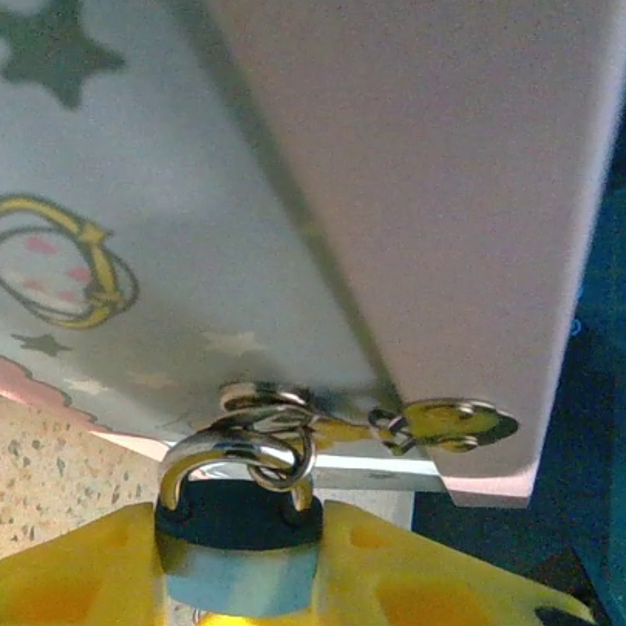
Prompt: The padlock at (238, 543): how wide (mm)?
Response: Looks like 23 mm.

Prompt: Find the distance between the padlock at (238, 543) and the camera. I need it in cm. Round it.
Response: Somewhere near 8 cm.

